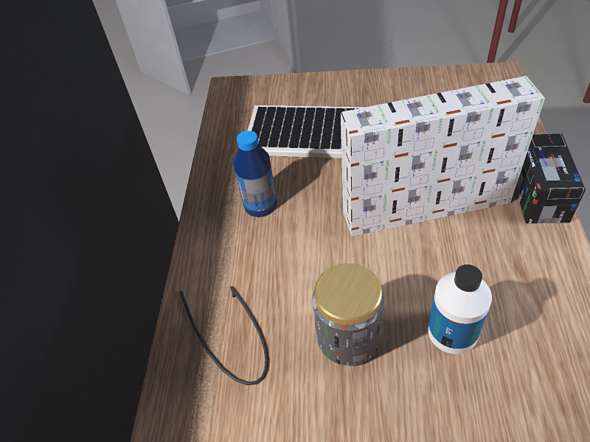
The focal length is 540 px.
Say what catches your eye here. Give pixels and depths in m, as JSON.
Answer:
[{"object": "box", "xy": [436, 154], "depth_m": 0.746}, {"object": "bottle", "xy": [459, 310], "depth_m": 0.638}]

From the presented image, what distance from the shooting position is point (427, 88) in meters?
1.069

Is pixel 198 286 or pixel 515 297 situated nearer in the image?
pixel 515 297

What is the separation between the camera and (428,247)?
32.41 inches

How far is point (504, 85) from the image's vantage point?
728 millimetres

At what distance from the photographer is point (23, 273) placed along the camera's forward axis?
796 mm

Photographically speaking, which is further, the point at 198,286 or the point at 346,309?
the point at 198,286

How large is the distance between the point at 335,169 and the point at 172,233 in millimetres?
698

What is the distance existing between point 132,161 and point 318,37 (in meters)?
1.544

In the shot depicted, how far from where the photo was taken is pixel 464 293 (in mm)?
631

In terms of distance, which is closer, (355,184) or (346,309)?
(346,309)

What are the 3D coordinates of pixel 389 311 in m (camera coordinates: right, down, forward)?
(0.133, 0.127, 0.759)

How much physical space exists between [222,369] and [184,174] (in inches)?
53.83

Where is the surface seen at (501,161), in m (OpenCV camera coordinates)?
(0.300, -0.086, 0.784)

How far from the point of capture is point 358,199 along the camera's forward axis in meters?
0.785

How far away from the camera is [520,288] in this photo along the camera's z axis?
2.507 feet

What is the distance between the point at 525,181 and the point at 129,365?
0.875 m

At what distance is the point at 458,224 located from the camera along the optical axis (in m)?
0.846
